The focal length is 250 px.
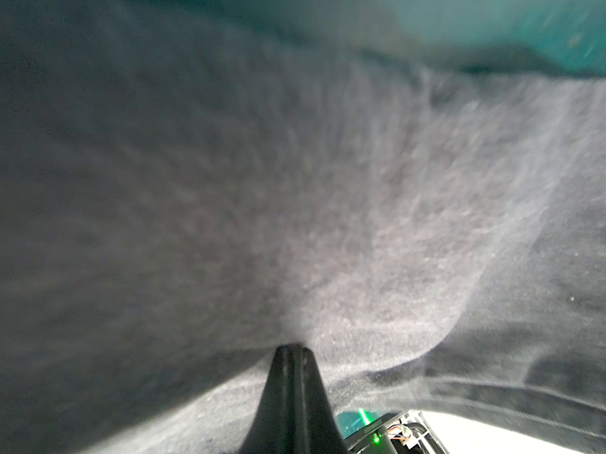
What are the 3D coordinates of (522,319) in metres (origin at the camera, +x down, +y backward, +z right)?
(0.043, -0.130, 0.110)

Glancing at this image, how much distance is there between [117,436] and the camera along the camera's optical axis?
80 mm

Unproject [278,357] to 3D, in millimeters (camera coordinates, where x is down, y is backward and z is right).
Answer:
(42, -88, -8)

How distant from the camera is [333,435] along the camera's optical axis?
6.2 cm

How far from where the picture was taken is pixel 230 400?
0.103 meters

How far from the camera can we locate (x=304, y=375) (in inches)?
3.17

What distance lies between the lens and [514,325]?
133 millimetres

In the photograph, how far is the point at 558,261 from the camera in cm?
10.9

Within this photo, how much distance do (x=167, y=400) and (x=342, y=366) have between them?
8.3 cm

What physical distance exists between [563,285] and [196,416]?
16.3 cm

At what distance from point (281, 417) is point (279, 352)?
2.5 centimetres

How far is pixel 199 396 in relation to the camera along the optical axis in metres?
0.090

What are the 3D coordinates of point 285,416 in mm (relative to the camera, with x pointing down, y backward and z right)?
(46, -67, -5)

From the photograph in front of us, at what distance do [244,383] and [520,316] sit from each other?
135 mm

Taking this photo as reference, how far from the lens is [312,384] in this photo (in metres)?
0.077

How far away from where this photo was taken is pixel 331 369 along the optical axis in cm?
13.0
